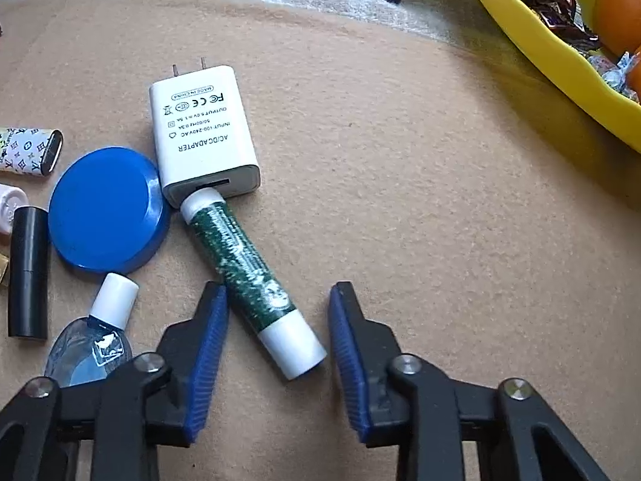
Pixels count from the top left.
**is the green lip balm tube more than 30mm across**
no

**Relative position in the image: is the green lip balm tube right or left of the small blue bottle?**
right

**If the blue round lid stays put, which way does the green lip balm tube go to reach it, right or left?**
left

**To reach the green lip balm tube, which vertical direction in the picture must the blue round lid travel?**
down

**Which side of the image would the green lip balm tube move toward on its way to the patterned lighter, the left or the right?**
left

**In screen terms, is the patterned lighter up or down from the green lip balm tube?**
up

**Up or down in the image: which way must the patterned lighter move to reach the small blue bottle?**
down

